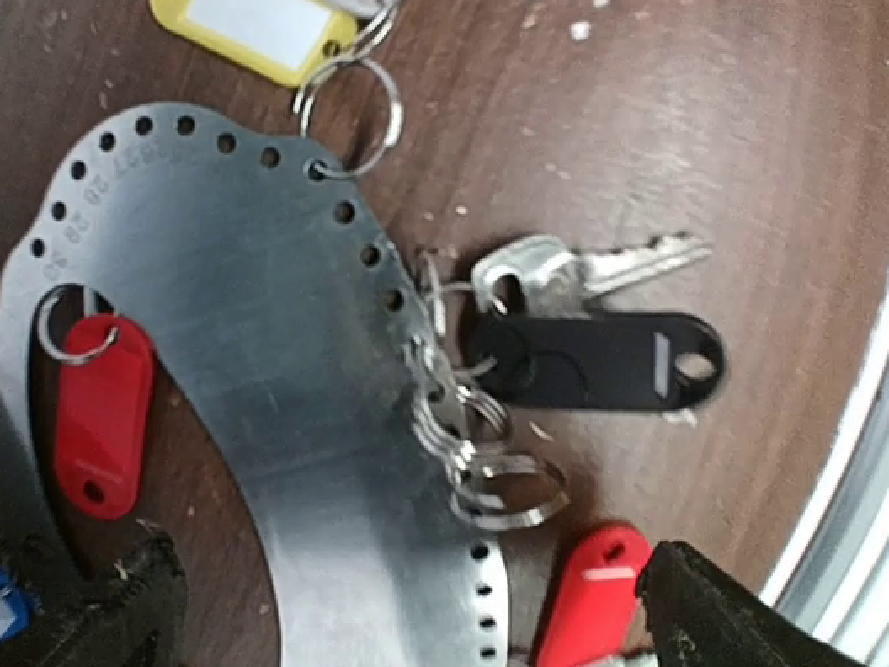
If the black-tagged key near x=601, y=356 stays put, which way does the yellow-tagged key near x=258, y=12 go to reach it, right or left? right
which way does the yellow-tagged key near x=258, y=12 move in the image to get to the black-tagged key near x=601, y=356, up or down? down
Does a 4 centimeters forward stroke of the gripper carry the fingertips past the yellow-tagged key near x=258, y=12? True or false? False
